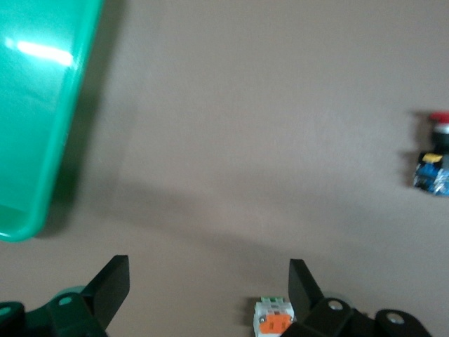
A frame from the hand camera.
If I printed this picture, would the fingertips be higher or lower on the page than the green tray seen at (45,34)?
lower
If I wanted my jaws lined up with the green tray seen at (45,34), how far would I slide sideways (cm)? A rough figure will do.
14 cm left
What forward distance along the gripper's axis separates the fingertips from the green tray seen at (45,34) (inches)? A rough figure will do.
about 3 in
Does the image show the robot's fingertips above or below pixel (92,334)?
above
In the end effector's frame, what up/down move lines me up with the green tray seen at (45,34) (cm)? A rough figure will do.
17 cm up
